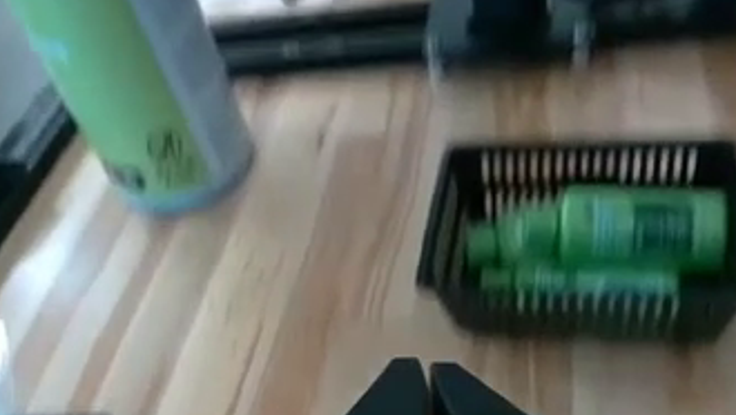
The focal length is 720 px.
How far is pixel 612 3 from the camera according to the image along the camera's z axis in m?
0.563

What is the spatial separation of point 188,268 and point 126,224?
81 millimetres

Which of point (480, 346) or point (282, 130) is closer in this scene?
point (480, 346)

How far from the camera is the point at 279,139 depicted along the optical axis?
566 millimetres

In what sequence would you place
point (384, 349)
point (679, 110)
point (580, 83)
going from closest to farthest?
1. point (384, 349)
2. point (679, 110)
3. point (580, 83)

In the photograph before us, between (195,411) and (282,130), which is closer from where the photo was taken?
(195,411)

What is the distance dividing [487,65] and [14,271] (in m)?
0.388

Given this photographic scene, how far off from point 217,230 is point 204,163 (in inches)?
1.86

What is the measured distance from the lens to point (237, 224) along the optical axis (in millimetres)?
501

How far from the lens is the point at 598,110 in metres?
0.514

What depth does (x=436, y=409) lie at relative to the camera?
0.087m

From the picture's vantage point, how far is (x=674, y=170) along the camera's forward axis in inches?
15.84

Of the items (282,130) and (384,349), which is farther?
(282,130)

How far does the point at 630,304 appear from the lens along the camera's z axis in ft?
1.106

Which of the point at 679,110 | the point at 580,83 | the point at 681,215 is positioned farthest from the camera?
the point at 580,83

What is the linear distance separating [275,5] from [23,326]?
376 mm

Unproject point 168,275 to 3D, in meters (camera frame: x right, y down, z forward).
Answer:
(-0.133, 0.046, 0.478)

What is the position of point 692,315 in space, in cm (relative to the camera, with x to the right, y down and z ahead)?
(15.1, 5.1, 33.4)

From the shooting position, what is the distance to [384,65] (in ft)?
2.006

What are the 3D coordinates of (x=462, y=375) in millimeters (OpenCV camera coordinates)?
(13, 23, 95)

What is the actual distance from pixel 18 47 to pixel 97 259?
2914mm

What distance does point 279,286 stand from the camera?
1.470ft

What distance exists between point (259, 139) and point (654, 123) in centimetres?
28.7
